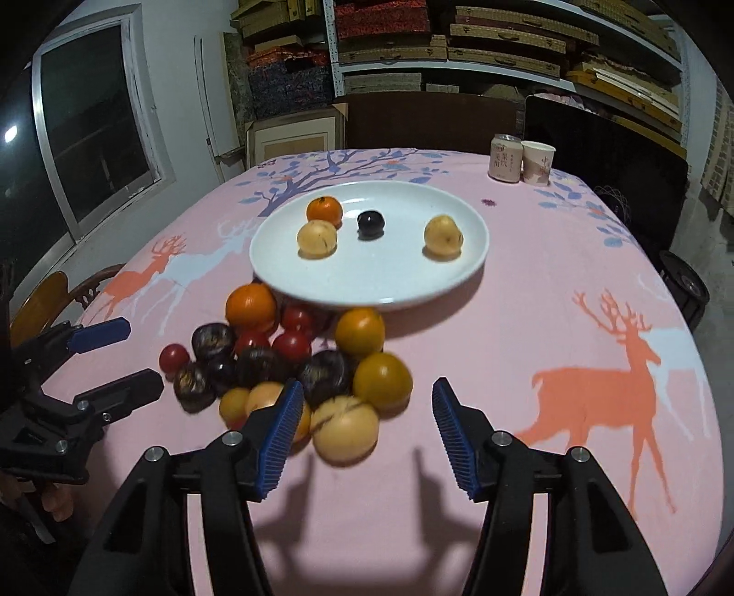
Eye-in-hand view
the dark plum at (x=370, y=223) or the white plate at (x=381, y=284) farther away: the dark plum
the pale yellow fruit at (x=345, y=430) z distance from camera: 14.7 centimeters
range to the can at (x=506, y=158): 42.8 centimeters
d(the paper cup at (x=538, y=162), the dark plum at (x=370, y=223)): 38.6 centimeters
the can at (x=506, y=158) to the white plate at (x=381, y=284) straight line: 39.6 centimeters
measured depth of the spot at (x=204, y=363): 20.2 centimeters
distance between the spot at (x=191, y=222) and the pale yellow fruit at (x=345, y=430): 48.6 centimeters
